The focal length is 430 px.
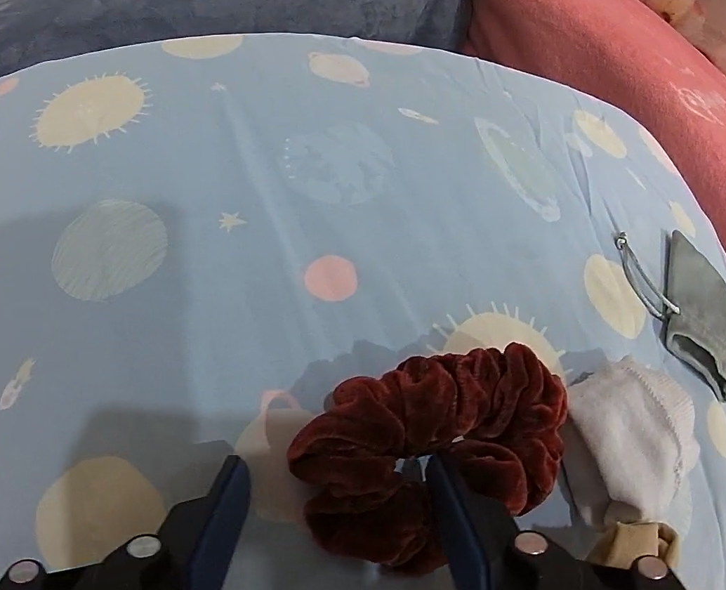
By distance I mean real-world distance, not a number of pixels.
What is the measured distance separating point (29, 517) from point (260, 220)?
0.14 meters

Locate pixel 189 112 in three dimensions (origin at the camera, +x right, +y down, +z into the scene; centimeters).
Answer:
(-8.2, -9.2, 18.6)

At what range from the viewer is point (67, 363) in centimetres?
11.9

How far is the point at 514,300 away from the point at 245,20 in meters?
0.35

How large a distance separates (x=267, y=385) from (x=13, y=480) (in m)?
0.09

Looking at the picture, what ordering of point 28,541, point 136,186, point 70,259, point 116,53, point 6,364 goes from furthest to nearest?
1. point 116,53
2. point 136,186
3. point 70,259
4. point 6,364
5. point 28,541

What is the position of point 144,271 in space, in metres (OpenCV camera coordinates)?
(-0.078, -0.010, 0.142)

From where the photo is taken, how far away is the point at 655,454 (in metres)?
0.12

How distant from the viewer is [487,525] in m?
0.08

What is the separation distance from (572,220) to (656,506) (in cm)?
15.0

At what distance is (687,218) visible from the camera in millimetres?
272

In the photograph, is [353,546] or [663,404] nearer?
[353,546]

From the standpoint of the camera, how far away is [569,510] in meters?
0.14

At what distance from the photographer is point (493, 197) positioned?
200 millimetres

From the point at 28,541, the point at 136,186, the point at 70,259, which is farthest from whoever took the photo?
the point at 136,186

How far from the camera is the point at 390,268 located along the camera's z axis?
0.17 metres

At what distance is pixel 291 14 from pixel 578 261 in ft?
1.17

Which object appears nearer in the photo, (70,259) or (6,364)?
(6,364)

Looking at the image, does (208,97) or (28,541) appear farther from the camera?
(208,97)

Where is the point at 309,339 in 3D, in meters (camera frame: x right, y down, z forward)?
(-0.018, 0.015, 0.143)

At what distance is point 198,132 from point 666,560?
24.8cm

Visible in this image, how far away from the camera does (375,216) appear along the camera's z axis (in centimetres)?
17.6

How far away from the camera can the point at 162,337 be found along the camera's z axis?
0.432 ft
